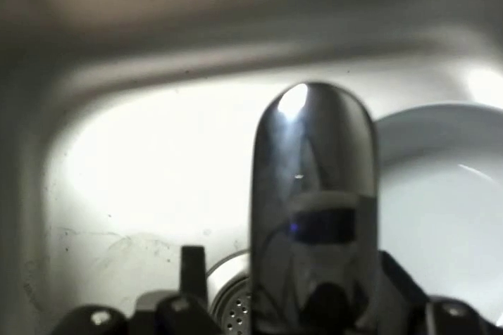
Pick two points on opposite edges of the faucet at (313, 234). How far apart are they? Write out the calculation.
Physical span ~ 3.6 cm
Opposite edges: (250, 233), (376, 236)
Span in pixels = sqrt((376 - 250)**2 + (236 - 233)**2) = 126 px
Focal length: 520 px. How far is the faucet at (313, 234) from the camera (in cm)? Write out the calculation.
Distance from the camera = focal length * physical span / span in pixels = 520 * 3.6 / 126 = 14.9 cm
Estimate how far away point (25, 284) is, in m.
0.401
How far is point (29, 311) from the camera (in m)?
0.401
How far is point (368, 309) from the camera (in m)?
0.143
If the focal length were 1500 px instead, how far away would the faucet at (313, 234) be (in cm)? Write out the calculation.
Distance from the camera = focal length * physical span / span in pixels = 1500 * 3.6 / 126 = 42.9 cm
